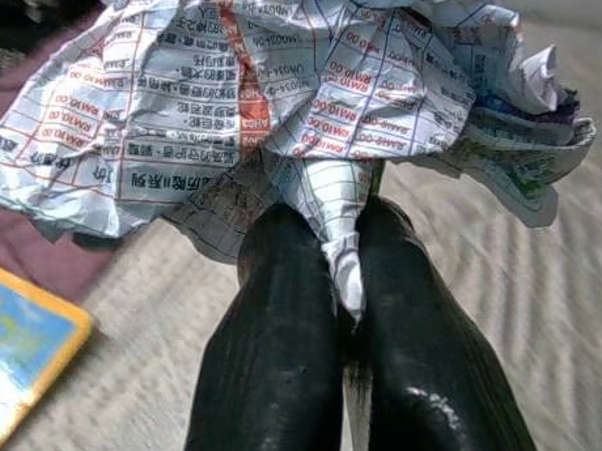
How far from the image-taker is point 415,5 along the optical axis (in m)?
0.097

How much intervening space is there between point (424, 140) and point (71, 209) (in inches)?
2.47

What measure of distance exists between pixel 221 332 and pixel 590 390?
53.5cm

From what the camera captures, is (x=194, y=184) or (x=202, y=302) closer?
(x=194, y=184)

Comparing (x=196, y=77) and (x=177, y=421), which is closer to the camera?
(x=196, y=77)

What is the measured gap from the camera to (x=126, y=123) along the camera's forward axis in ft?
0.298

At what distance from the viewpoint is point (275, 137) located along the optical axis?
94 millimetres

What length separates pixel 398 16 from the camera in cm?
10.0

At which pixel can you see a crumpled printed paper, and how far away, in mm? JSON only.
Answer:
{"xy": [272, 89], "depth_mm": 94}

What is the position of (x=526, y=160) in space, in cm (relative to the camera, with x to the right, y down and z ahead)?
(4.7, -1.4, 11.4)

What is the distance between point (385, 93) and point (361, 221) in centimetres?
2.4

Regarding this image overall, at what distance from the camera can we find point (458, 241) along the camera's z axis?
65.7 cm

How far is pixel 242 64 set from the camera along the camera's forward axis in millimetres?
94

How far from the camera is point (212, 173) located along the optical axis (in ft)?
0.304

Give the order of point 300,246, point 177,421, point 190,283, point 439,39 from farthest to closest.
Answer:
point 190,283, point 177,421, point 439,39, point 300,246

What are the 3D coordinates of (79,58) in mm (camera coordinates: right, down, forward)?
(-44, -33, 102)

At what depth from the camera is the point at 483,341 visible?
66 millimetres

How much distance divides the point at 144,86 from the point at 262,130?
2.2 cm
